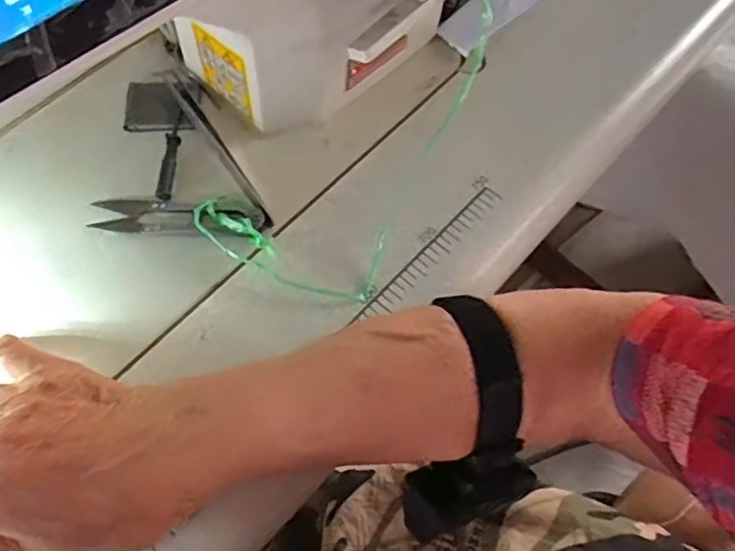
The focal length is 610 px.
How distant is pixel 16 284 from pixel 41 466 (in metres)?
0.130

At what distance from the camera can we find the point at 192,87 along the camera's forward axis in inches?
15.11

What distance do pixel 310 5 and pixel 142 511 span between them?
0.799 ft

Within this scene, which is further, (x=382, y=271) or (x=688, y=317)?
(x=382, y=271)

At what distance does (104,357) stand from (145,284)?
4.5 centimetres

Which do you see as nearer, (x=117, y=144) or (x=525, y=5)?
(x=117, y=144)

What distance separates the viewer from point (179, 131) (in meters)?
0.367

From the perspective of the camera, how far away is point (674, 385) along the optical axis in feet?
0.870

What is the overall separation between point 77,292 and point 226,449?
0.454 feet

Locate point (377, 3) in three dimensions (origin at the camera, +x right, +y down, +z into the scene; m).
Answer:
(0.005, -0.146, 0.327)

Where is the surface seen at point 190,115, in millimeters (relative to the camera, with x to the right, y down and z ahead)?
(-109, -99, 368)

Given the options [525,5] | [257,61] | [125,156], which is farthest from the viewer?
[525,5]

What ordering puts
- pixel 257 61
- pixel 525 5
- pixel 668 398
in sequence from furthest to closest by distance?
pixel 525 5, pixel 257 61, pixel 668 398

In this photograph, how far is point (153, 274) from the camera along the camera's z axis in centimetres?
32.9

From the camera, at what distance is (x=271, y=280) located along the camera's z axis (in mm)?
329

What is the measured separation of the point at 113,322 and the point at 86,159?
0.357 feet

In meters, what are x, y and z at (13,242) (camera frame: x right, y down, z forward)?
(-0.202, -0.018, 0.334)

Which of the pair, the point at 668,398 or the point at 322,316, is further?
the point at 322,316

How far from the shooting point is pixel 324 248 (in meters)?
0.346

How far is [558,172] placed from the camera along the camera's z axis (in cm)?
37.9

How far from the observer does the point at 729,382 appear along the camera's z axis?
0.249m

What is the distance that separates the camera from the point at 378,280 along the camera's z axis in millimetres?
338

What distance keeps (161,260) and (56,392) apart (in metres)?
0.096
